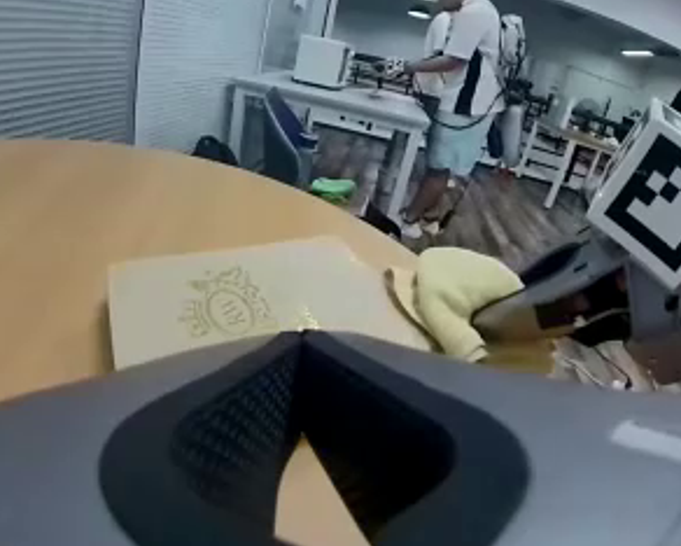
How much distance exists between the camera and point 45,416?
6.1 cm

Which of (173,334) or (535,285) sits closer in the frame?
(173,334)

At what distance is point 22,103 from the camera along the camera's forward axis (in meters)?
0.54

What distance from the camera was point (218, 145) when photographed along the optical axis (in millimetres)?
1462

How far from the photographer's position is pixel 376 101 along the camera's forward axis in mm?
1708

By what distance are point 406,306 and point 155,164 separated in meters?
0.47

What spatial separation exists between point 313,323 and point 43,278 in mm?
245

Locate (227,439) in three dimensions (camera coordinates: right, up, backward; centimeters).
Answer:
(-2.6, -4.1, -8.2)

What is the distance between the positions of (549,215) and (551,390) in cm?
363.5

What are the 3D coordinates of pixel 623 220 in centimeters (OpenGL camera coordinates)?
(15.1, 1.8, -16.2)

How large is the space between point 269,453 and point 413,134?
5.429 feet

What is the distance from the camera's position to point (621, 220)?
16.3 centimetres

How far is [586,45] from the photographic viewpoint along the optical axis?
3361 millimetres

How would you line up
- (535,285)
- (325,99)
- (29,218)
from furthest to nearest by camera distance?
(325,99)
(29,218)
(535,285)

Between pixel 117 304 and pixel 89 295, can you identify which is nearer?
pixel 117 304

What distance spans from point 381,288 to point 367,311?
0.121 feet

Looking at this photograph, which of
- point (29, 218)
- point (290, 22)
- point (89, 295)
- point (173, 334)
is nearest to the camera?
point (173, 334)

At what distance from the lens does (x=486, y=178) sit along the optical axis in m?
3.65

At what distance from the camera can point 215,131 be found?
1591mm

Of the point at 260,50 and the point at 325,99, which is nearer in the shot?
the point at 325,99

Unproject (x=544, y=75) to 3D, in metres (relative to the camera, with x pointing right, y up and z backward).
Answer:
(2.685, 2.318, -3.681)

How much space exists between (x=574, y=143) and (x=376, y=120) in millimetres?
2858

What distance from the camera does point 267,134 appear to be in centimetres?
93.5
